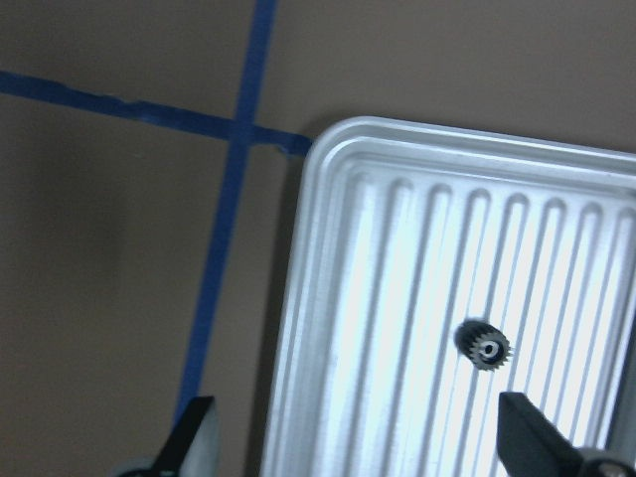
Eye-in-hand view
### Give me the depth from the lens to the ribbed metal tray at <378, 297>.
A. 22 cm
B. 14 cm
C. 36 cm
A. 22 cm

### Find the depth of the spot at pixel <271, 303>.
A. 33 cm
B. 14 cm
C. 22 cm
C. 22 cm

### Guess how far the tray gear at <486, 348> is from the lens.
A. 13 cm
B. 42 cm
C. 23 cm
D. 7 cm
C. 23 cm

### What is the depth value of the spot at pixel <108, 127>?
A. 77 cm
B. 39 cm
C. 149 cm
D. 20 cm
D. 20 cm

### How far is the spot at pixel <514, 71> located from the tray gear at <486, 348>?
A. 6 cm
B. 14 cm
B. 14 cm

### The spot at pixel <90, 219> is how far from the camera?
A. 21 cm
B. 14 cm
A. 21 cm

